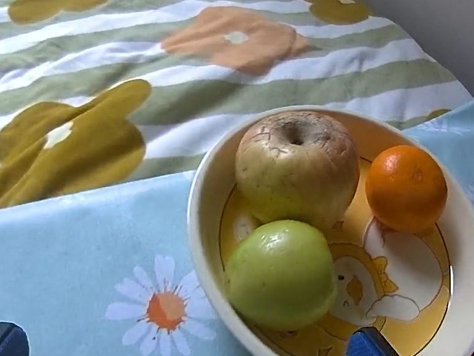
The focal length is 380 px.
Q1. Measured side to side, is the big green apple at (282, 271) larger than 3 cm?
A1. yes

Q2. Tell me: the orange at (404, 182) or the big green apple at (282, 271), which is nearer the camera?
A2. The big green apple, by the look of it.

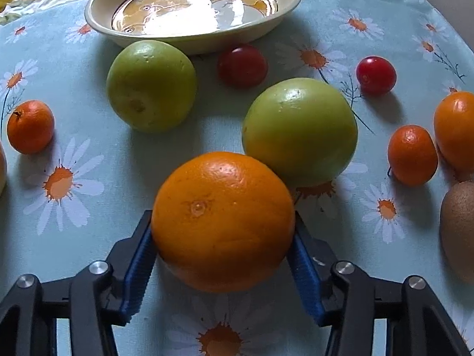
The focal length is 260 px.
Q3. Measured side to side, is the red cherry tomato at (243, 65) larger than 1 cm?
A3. yes

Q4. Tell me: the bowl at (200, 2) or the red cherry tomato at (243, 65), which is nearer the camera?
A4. The red cherry tomato, by the look of it.

